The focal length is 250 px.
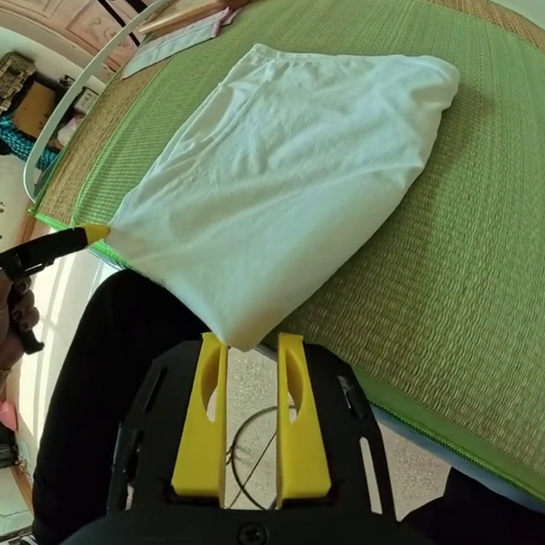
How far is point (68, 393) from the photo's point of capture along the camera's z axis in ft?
0.69

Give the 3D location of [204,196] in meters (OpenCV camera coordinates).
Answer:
(-0.079, -0.092, 0.295)

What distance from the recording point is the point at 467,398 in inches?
6.51

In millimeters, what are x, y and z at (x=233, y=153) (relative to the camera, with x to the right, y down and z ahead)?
(-46, -151, 309)

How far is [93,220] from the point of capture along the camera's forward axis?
41.8 cm

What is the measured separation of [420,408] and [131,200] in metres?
0.44

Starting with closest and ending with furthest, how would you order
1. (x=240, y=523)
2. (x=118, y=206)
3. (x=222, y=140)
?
(x=240, y=523), (x=222, y=140), (x=118, y=206)

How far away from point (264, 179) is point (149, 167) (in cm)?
23.5

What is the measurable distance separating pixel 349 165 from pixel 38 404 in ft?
8.49

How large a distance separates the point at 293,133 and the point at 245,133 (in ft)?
0.21

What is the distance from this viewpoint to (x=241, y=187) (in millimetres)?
284

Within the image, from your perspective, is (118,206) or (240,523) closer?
(240,523)

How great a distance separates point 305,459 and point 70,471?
0.29 meters

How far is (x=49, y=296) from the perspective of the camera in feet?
5.04

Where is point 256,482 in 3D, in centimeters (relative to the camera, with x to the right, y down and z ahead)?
(-5.2, 76.6, 72.4)

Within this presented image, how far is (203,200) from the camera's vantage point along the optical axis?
0.29 meters

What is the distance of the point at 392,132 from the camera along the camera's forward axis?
0.26 m

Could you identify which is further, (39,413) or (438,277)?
(39,413)

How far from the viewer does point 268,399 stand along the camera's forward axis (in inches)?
31.16

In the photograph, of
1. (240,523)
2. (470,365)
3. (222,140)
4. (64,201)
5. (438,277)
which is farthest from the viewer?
(64,201)

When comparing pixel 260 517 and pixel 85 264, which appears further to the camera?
pixel 85 264

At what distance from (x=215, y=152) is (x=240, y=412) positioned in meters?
0.82

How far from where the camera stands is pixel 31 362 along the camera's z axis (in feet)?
4.99
